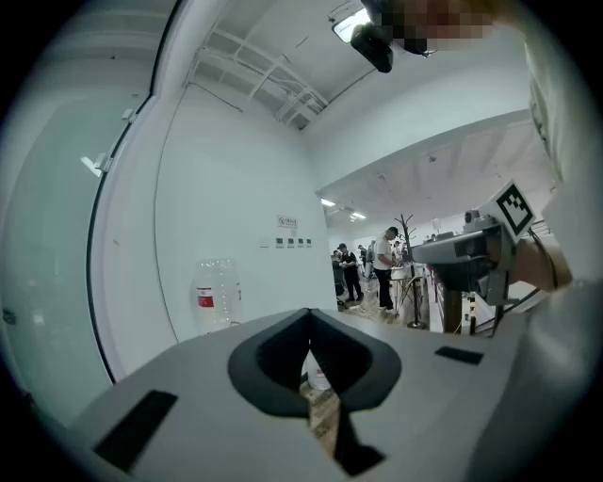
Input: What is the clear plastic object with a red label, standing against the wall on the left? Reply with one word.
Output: Bottle
Input: Length of the straight line joining the bottle located at <216, 296> and pixel <412, 313>? [m]
Output: About 3.1 meters
Input: what depth is pixel <412, 313> at
[m]
Output: About 2.1 meters
Input: Pixel <301, 292> or pixel <270, 301>: which one is nearer the camera?
Output: Pixel <270, 301>
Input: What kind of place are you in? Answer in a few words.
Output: An indoor room with white walls
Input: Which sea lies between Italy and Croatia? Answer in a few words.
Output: The Adriatic Sea
Input: distance camera the bottle located at <216, 296>
[m]
Output: About 0.6 meters
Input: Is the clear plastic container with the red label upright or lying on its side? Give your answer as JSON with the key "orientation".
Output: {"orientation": "upright"}
